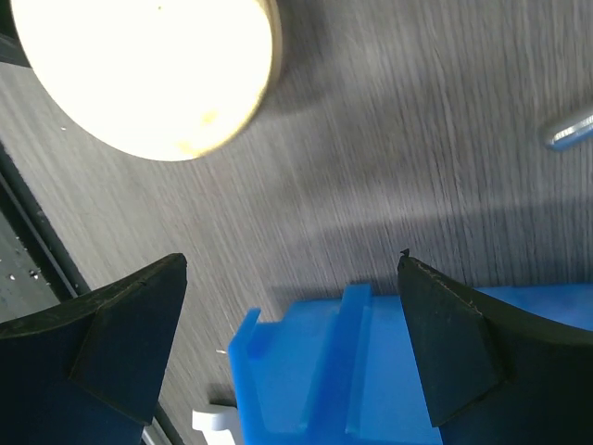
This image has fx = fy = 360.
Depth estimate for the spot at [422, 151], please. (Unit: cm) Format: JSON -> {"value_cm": 18.0}
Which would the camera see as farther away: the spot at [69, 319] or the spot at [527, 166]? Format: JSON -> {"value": "spot at [527, 166]"}
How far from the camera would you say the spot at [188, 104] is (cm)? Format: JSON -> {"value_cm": 12.5}
